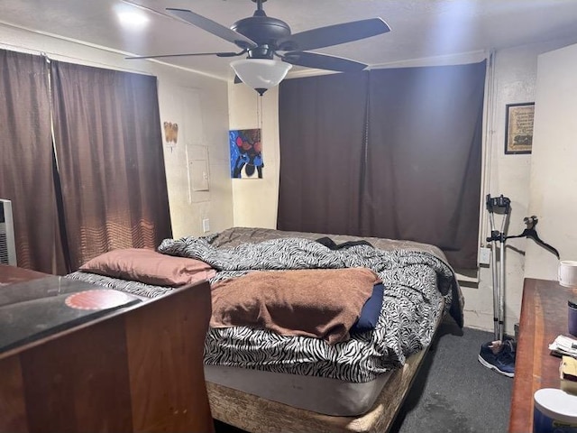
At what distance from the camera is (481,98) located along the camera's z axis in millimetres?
2891

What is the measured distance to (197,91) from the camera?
3.62 meters

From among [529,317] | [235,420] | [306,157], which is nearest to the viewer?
[529,317]

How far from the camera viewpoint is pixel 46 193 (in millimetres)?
2490

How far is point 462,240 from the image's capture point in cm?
307

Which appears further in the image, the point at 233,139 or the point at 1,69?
the point at 233,139

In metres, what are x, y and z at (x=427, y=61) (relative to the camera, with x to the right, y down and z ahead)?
(1.09, -1.21, 3.08)

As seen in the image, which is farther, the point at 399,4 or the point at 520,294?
the point at 520,294

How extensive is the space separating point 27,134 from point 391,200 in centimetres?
265

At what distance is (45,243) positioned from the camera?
8.16ft

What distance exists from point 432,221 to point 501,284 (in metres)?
0.68

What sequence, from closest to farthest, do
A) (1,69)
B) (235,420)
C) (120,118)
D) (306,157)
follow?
(235,420) → (1,69) → (120,118) → (306,157)

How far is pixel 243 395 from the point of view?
1673 mm

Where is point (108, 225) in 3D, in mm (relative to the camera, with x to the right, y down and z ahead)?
(-1312, 62, 2857)

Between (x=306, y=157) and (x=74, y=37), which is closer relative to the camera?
(x=74, y=37)

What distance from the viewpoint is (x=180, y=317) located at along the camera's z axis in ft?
2.37

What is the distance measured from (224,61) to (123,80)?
812mm

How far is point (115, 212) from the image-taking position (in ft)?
9.53

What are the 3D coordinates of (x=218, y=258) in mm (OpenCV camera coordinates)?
(-411, 247, 2303)

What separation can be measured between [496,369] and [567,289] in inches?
37.4

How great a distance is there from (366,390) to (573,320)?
74 centimetres

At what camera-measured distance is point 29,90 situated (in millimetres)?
2396

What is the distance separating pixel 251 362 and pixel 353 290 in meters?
0.51
